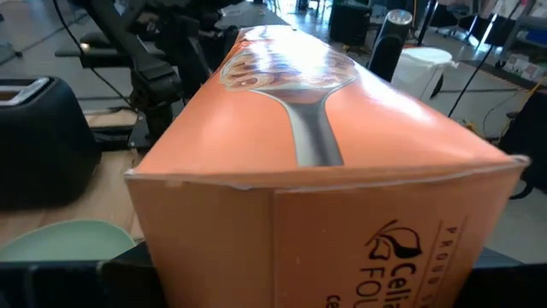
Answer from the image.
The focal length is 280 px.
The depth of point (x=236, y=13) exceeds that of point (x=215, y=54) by 69 centimeters.
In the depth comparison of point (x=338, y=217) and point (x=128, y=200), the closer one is point (x=338, y=217).
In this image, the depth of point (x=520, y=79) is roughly 364 centimeters.
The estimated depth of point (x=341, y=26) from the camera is 473 centimeters.
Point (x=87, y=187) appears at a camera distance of 49 centimeters.
